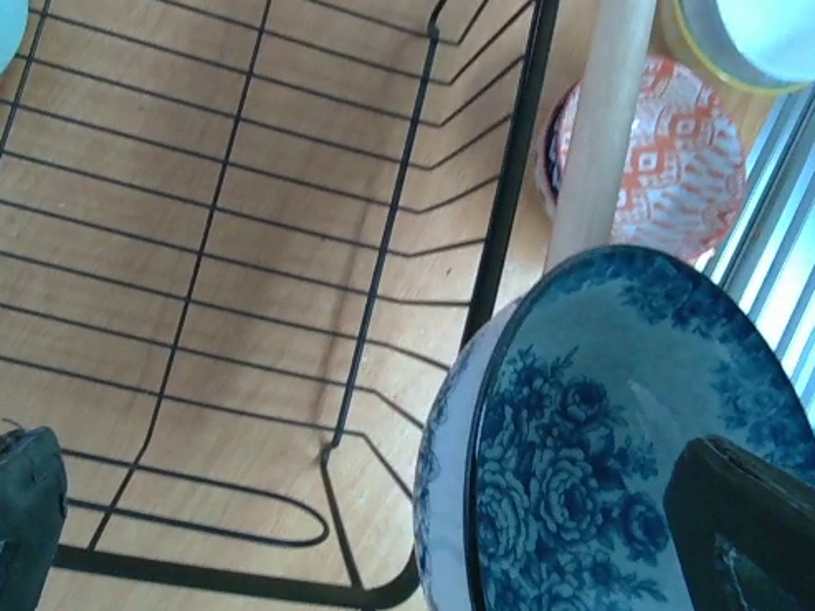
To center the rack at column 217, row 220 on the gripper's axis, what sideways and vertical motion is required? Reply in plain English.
To center the rack at column 217, row 220 on the tool axis, the gripper moves 88 millimetres left and 82 millimetres down.
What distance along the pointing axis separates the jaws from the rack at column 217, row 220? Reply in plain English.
Along the tool axis, the rack at column 217, row 220 sits beyond the tool tip by 270 millimetres.
